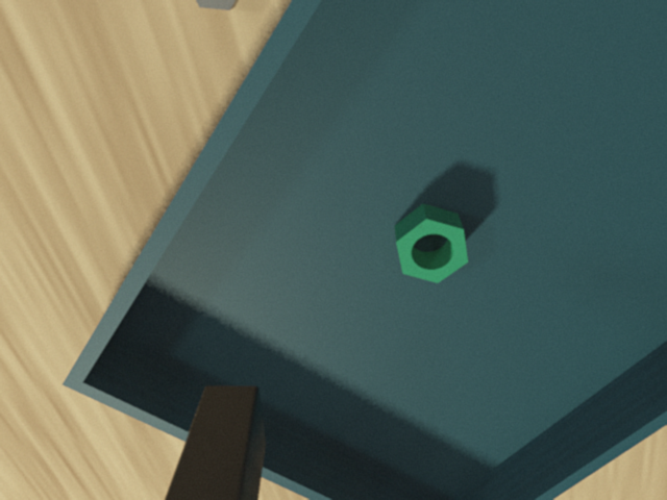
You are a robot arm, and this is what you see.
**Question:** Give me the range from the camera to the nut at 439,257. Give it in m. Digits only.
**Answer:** 0.165

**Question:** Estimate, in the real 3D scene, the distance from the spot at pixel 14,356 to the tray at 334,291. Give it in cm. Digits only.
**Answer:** 12.5

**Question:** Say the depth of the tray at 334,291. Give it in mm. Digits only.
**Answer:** 179

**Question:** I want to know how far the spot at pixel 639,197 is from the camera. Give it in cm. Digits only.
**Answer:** 15.8

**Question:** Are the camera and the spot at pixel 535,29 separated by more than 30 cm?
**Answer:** No.

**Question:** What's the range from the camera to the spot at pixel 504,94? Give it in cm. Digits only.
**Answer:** 14.4

